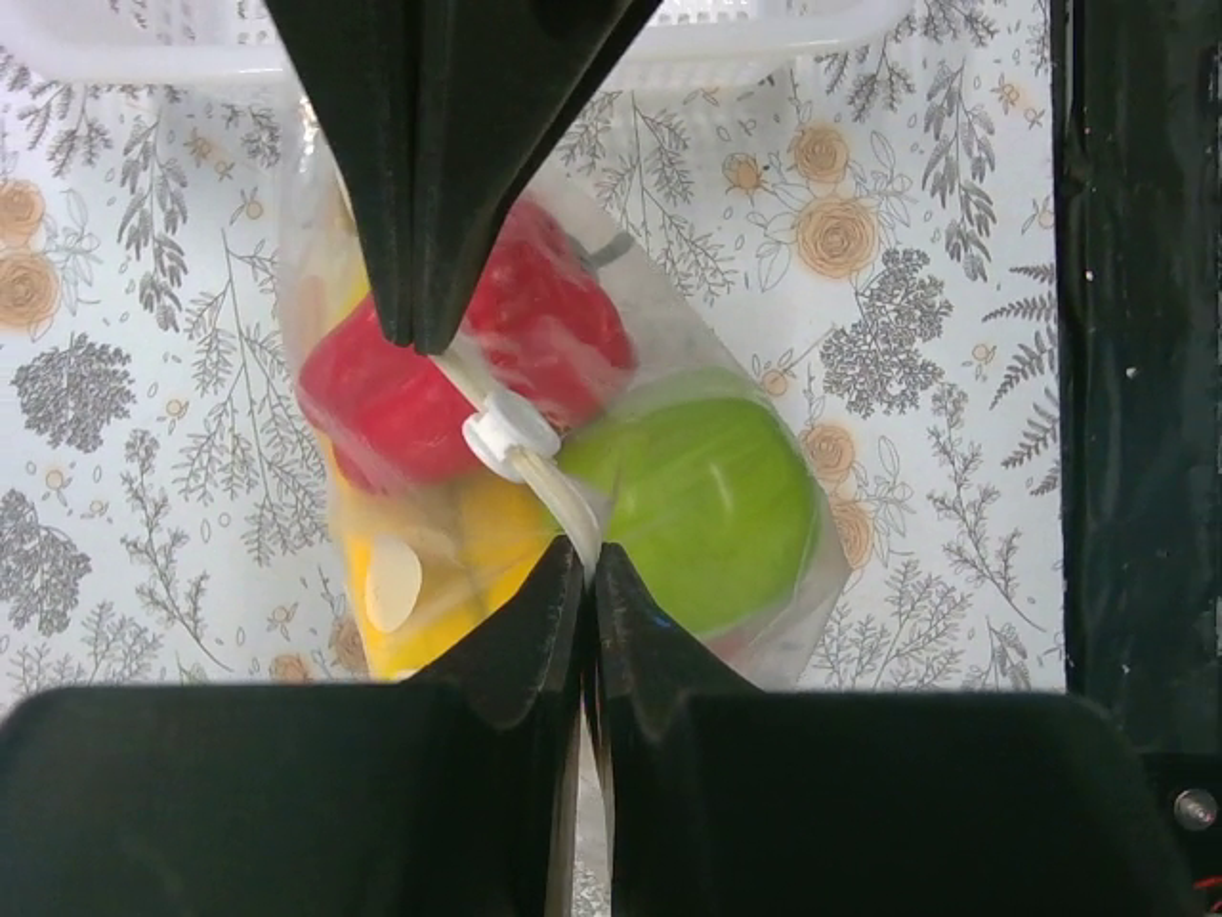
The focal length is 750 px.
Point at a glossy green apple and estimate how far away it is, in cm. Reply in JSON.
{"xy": [715, 520], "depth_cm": 18.8}
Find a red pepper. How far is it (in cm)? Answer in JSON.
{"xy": [545, 325], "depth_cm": 18.3}
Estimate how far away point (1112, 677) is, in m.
0.36
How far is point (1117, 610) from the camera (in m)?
0.36
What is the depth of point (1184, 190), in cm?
36.2
